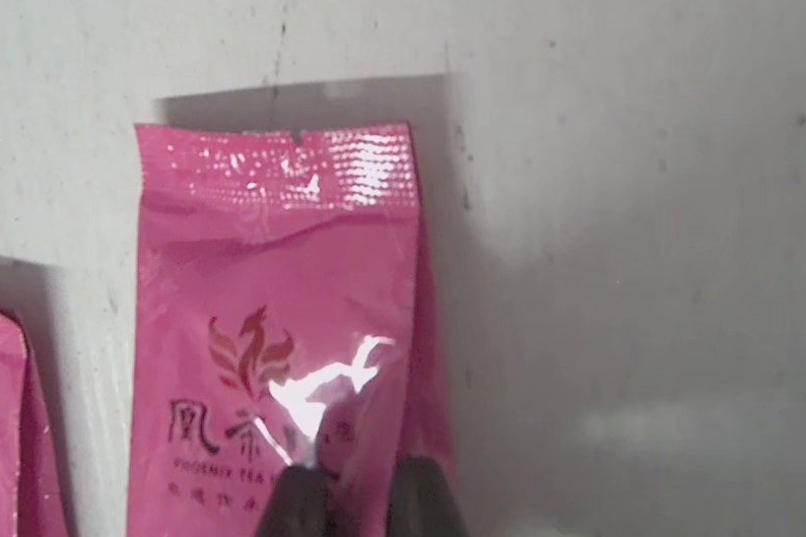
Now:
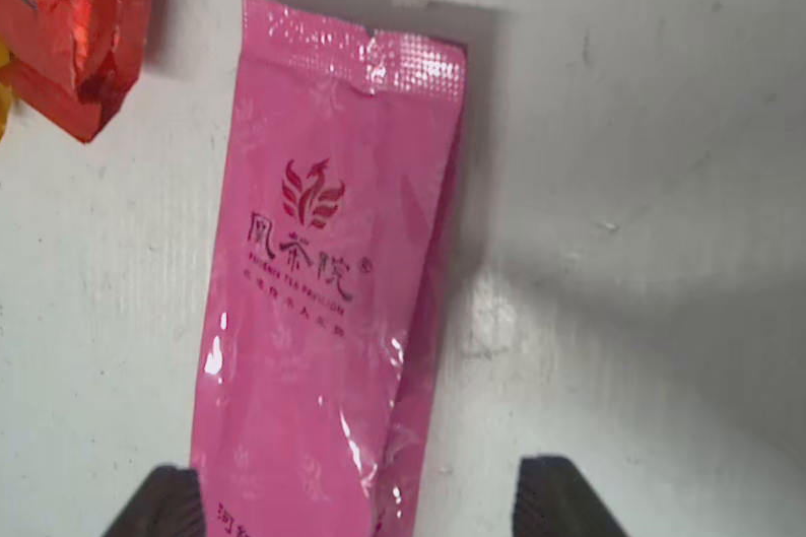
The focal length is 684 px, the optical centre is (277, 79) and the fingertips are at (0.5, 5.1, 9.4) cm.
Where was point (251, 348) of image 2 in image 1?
out of view
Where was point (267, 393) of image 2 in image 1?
out of view
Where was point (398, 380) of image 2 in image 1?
out of view
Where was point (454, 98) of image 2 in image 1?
[21, 355]
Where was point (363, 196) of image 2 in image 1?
out of view
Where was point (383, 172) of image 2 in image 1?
out of view
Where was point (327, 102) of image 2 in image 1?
out of view
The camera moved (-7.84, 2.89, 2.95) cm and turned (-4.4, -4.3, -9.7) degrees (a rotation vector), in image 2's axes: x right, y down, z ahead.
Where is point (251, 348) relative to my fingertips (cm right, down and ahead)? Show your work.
Match in image 1: out of view, so can't triangulate
Depth by eye ≈ 14.3 cm
Right of the camera ≈ -0.6 cm
Down from the camera ≈ 5.2 cm
Offset = (right, down, depth) - fingertips = (-0.6, 5.2, 14.3) - (0.5, 5.1, 9.4) = (-1.1, 0.1, 4.9) cm
Between the fingers? no
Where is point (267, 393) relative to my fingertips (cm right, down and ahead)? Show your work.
Match in image 1: out of view, so can't triangulate
Depth by eye ≈ 14.1 cm
Right of the camera ≈ -0.2 cm
Down from the camera ≈ 6.0 cm
Offset = (right, down, depth) - fingertips = (-0.2, 6.0, 14.1) - (0.5, 5.1, 9.4) = (-0.7, 0.9, 4.7) cm
Between the fingers? no
